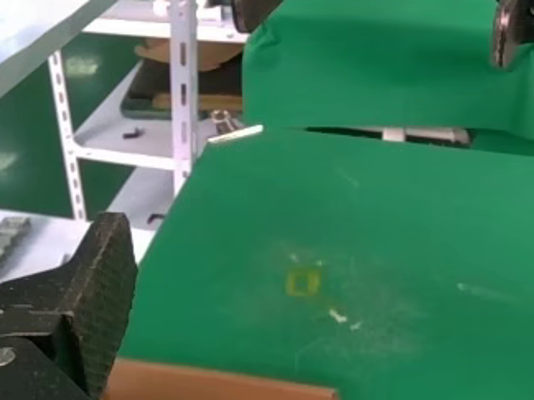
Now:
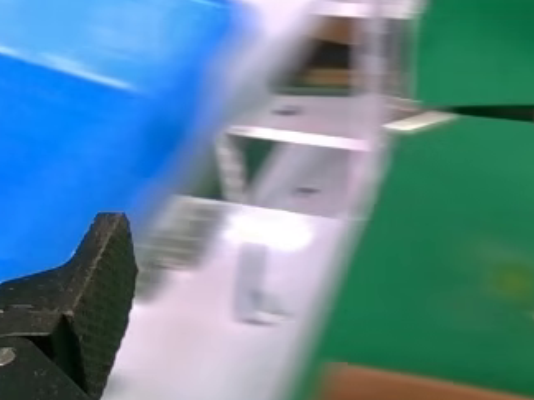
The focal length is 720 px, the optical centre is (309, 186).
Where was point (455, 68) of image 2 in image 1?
[291, 91]
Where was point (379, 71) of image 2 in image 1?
[193, 84]
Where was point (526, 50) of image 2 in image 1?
[357, 75]
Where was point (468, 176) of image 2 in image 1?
[277, 185]
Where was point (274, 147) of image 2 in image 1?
[124, 171]
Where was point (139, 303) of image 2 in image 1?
out of view
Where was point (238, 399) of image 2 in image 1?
out of view
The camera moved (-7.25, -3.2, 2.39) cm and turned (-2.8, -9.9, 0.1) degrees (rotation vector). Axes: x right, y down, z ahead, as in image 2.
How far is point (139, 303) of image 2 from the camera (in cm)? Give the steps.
In image 1: out of view, so can't triangulate
Depth ≈ 84.3 cm
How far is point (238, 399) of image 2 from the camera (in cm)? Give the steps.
In image 1: out of view, so can't triangulate
Depth ≈ 72.6 cm
